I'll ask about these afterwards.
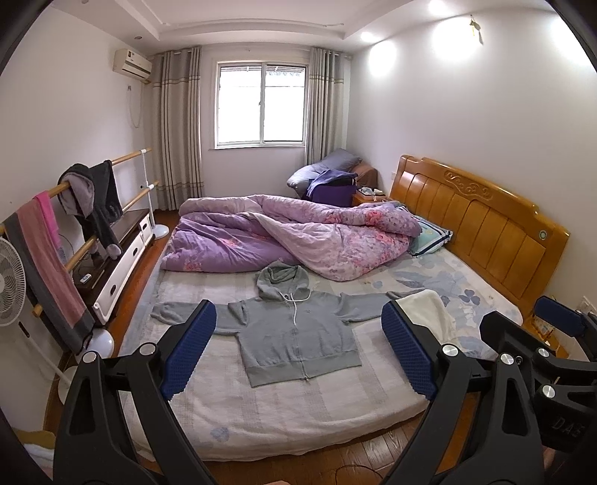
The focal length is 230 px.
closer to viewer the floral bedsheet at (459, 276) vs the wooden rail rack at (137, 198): The floral bedsheet.
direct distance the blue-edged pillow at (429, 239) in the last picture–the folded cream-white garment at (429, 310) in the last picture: 90 centimeters.
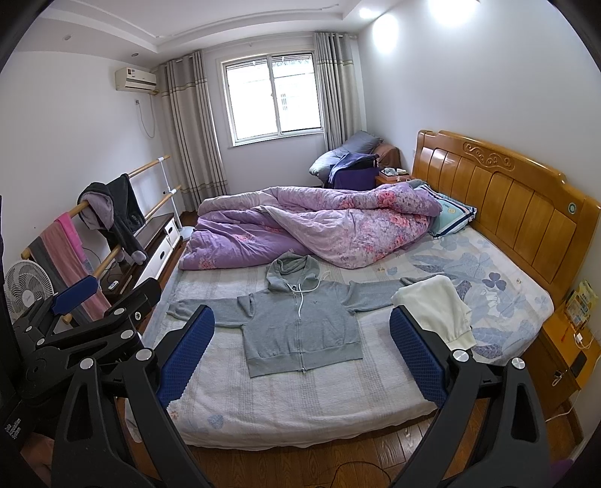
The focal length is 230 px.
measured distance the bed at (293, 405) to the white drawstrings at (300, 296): 52 centimeters.
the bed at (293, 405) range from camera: 62 centimeters.
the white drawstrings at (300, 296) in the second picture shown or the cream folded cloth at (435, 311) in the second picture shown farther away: The white drawstrings.
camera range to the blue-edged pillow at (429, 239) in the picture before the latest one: 154 centimeters.
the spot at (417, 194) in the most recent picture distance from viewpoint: 126 centimeters.
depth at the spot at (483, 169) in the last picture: 117 centimeters.
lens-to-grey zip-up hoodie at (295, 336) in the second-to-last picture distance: 88 centimeters.
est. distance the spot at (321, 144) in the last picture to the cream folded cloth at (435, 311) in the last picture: 332 centimeters.
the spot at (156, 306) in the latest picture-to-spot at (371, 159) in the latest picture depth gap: 153 centimeters.
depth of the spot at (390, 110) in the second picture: 252 centimeters.
